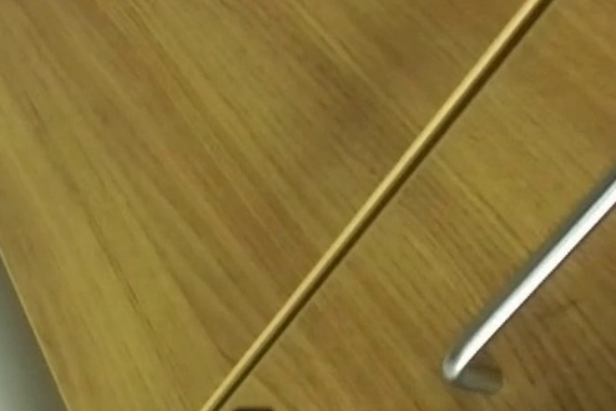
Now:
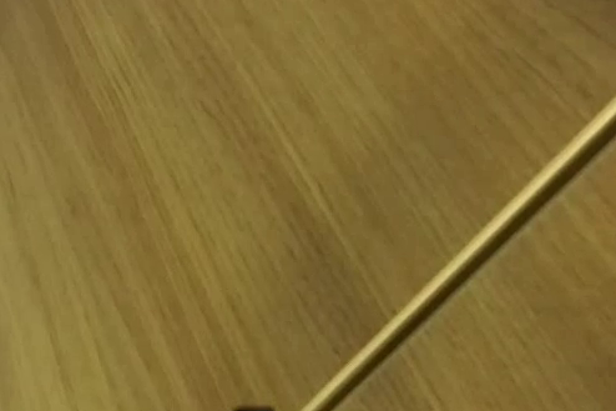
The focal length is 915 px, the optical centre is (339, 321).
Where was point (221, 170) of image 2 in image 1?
[246, 52]
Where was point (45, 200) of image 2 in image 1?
[74, 116]
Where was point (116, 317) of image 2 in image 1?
[159, 196]
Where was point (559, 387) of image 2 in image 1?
[569, 148]
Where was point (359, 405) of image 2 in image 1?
[399, 207]
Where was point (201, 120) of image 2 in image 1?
[222, 15]
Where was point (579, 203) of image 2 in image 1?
[569, 5]
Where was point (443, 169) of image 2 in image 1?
[450, 5]
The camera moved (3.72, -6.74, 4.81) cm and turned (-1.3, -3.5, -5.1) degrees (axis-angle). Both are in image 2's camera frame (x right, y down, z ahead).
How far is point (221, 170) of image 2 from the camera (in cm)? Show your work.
Match in image 1: (246, 52)
Lens distortion: small
Corrected for the turn = (246, 52) rotated by (1.3, 3.5, 5.1) degrees = (327, 26)
Shift in y = 26 - 170 = -144 px
Pixels from centre = 26 - 321 = -295 px
Depth = (focal length × move down - pixels from centre × move ahead) / shift = (915 × (-6.74) - (-295) × 4.81) / (-144) = (-6167.1 - (-1418.95)) / (-144) = -4748.15 / (-144) = 33.0 cm
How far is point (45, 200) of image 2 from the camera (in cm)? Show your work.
Match in image 1: (74, 116)
Lens distortion: small
Corrected for the turn = (74, 116) rotated by (1.3, 3.5, 5.1) degrees = (152, 77)
Shift in y = 77 - 200 = -123 px
Pixels from centre = 77 - 321 = -244 px
Depth = (focal length × move down - pixels from centre × move ahead) / shift = (915 × (-6.74) - (-244) × 4.81) / (-123) = (-6167.1 - (-1173.64)) / (-123) = -4993.46 / (-123) = 40.6 cm
